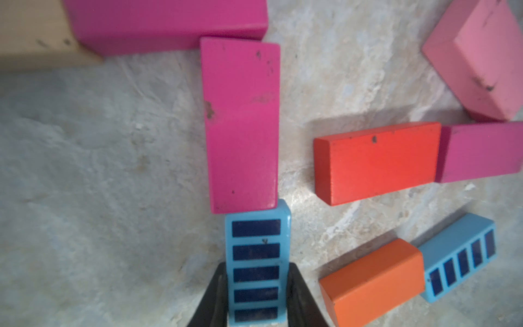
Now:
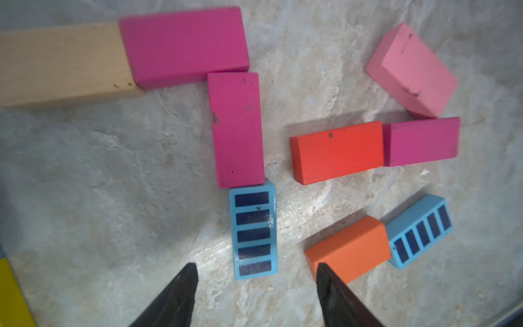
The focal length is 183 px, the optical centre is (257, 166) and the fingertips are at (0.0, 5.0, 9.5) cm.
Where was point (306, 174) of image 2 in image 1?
[336, 191]
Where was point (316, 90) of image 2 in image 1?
[354, 73]
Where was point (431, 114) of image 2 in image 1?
[501, 116]
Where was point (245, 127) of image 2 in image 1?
[256, 126]
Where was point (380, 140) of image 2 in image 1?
[435, 148]
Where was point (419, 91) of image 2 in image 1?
[494, 83]
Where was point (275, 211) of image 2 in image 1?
[289, 241]
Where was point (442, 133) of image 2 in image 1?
[511, 141]
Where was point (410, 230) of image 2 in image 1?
[450, 259]
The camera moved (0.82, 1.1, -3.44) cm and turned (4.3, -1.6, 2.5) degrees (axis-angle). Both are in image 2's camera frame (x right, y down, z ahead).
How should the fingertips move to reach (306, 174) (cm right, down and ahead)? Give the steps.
Same point in image 1: (336, 191)
Lens distortion: small
Without the rotation = (336, 191) rotated by (-4.3, 1.6, -2.5) degrees = (345, 202)
Disparity in x = 345 - 306 = 39 px
Pixels from centre = 345 - 257 = 88 px
Depth = (focal length * move right - pixels from centre * move ahead) / disparity = (183 * 0.82 - 88 * (-3.44)) / 39 = (150.06 - (-302.72)) / 39 = 452.78 / 39 = 11.6 cm
Right of the camera = (x - centre x) * depth / focal length = (306 - 257) * 11.6 / 183 = 3.1 cm
Down from the camera = (y - centre y) * depth / focal length = (174 - 166) * 11.6 / 183 = 0.5 cm
From the fingertips = (right, down, depth) - fingertips = (3.1, 0.5, 11.6) - (0.0, 5.0, 9.5) = (3.1, -4.5, 2.1) cm
Between the fingers? no
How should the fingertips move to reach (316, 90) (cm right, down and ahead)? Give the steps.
Same point in image 1: (354, 73)
Lens distortion: small
Without the rotation = (354, 73) rotated by (-4.3, 1.6, -2.5) degrees = (353, 84)
Disparity in x = 353 - 316 = 37 px
Pixels from centre = 353 - 257 = 96 px
Depth = (focal length * move right - pixels from centre * move ahead) / disparity = (183 * 0.82 - 96 * (-3.44)) / 37 = (150.06 - (-330.24)) / 37 = 480.3 / 37 = 13.0 cm
Right of the camera ≈ 4.2 cm
Down from the camera ≈ -5.1 cm
From the fingertips = (right, down, depth) - fingertips = (4.2, -5.1, 13.0) - (0.0, 5.0, 9.5) = (4.2, -10.1, 3.5) cm
Between the fingers? no
